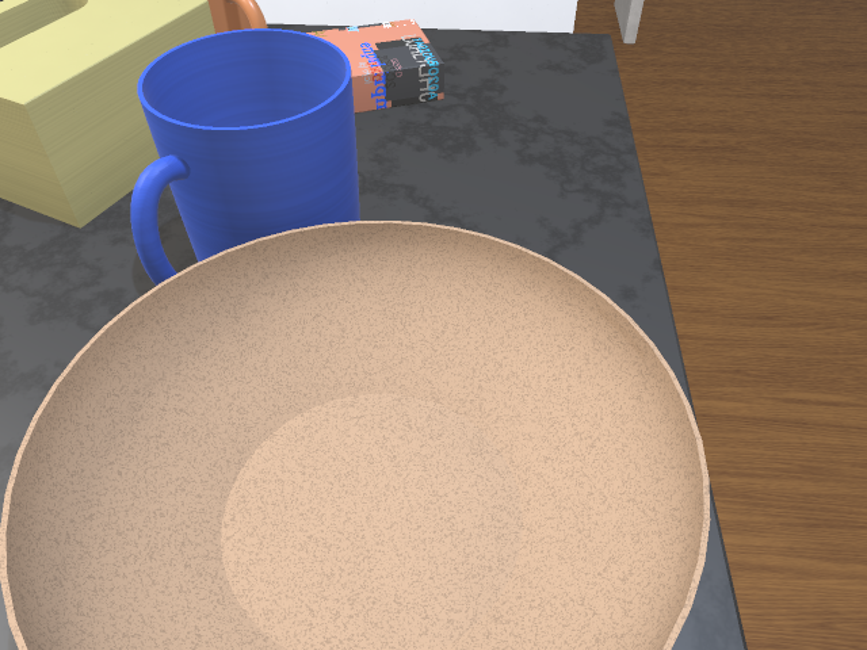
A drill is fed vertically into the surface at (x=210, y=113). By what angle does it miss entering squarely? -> About 88 deg
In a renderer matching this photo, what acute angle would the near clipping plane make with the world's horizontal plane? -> About 44 deg
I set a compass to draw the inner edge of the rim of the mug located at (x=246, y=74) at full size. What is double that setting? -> About 83 mm
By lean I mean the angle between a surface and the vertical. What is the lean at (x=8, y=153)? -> About 0 deg
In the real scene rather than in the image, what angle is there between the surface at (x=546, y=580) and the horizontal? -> About 29 deg
